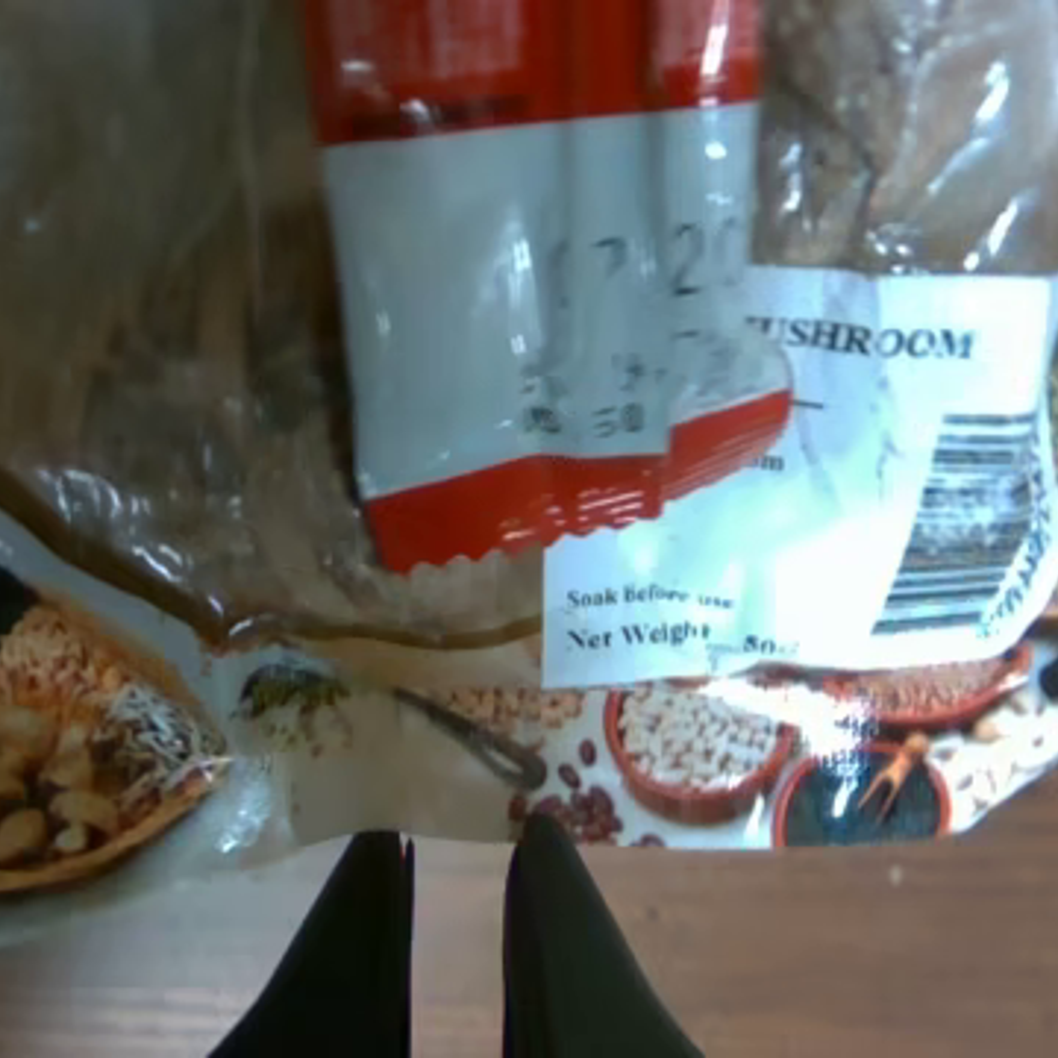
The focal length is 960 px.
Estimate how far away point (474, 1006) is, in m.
0.17
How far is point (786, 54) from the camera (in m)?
0.07
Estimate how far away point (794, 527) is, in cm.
7.9
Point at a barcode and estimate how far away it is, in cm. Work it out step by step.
Pixel: (985, 483)
Opposite edges: (936, 626), (1008, 414)
Span in pixels = √((1008 - 936)² + (626 - 414)²) = 224 px
Real span ≈ 2.0 cm
Depth = focal length × real span / span in pixels = 960 × 2.0 / 224 = 8.6 cm
